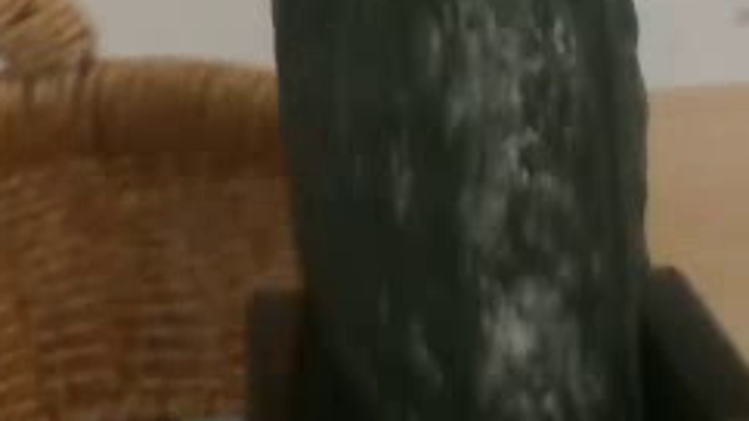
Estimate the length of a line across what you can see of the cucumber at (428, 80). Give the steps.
Real size ≈ 3.2 cm
Endpoints: (281, 95), (635, 59)
Size in pixels = √((635 - 281)² + (95 - 59)²) = 356 px
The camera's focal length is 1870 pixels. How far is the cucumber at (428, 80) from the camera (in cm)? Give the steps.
Distance = focal length · real size / size in pixels = 1870 · 3.2 / 356 = 16.8 cm
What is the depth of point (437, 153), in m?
0.162
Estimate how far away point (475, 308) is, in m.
0.159
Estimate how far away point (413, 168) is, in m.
0.162
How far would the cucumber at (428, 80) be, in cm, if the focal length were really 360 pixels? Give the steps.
Distance = focal length · real size / size in pixels = 360 · 3.2 / 356 = 3.2 cm
